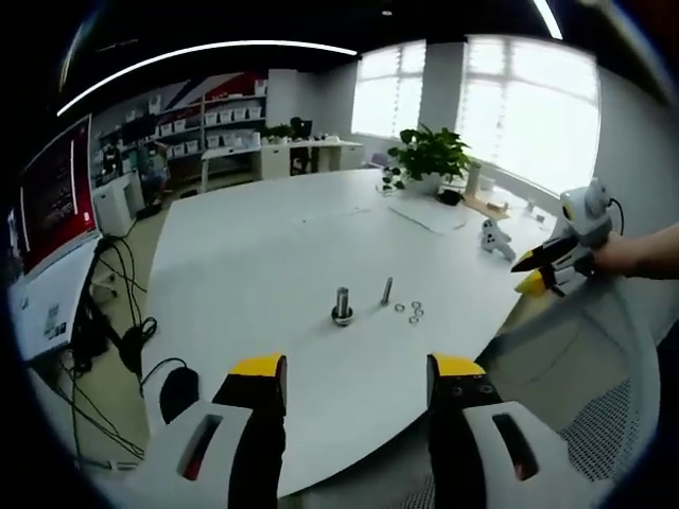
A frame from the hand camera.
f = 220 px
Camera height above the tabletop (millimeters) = 300
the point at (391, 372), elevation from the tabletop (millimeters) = 0
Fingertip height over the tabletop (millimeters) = 189
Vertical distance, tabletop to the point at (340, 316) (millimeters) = 18
